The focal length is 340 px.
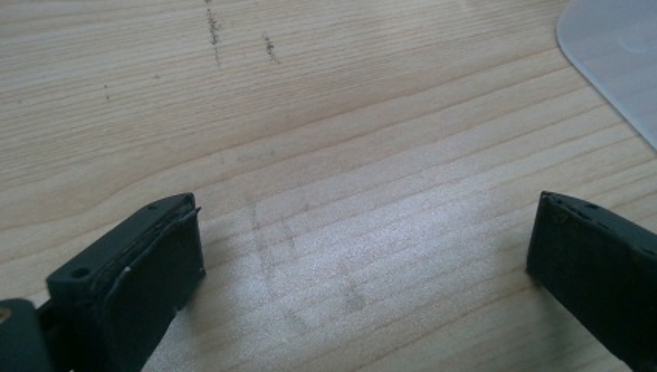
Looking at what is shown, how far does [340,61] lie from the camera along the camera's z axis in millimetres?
133

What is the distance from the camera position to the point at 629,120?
0.12m

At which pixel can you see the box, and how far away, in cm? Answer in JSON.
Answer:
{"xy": [620, 62], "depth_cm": 13.2}

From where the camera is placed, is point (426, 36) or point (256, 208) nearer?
point (256, 208)

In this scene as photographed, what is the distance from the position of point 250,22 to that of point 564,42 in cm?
13.1

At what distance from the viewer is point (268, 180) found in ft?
0.36

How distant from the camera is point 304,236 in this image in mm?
102

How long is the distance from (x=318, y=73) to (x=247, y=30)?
1.53 inches

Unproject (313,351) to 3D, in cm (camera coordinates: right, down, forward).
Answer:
(-0.4, 4.3, 8.8)

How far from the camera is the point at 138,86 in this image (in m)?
0.13

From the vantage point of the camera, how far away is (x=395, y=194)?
0.11m

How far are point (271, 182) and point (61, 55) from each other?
10.6 centimetres

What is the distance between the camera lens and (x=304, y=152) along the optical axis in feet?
0.38

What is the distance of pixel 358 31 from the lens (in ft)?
0.46

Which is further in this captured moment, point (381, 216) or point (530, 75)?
point (530, 75)

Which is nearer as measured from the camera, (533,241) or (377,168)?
(533,241)

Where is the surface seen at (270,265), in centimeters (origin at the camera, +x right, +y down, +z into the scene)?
(-1.7, 2.3, 9.8)

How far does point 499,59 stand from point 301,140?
0.284ft
